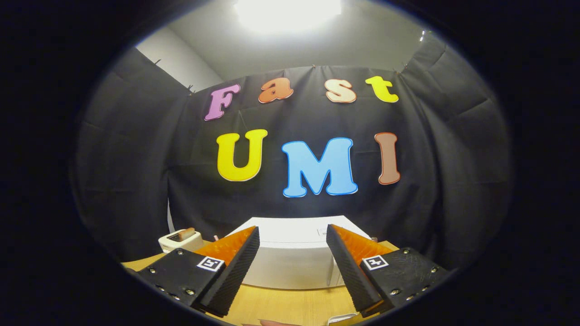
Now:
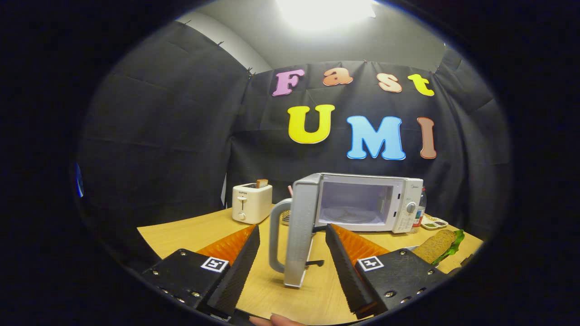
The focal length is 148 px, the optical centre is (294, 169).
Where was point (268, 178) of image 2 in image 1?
[203, 221]
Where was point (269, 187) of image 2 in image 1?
[196, 236]
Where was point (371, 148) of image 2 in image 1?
[313, 183]
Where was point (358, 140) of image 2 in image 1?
[295, 173]
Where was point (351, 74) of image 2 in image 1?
[293, 85]
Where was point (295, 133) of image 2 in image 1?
[224, 169]
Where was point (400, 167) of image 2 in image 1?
[352, 202]
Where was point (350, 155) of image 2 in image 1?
[286, 193]
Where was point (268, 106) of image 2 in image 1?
[199, 134]
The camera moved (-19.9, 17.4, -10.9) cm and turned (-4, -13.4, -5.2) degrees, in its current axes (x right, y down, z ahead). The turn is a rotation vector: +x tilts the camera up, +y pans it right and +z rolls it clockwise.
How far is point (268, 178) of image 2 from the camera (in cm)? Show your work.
Match in image 1: (203, 221)
Lens distortion: too large to triangulate
Depth ≈ 96.4 cm
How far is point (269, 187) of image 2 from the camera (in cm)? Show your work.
Match in image 1: (196, 236)
Lens distortion: too large to triangulate
Depth ≈ 65.6 cm
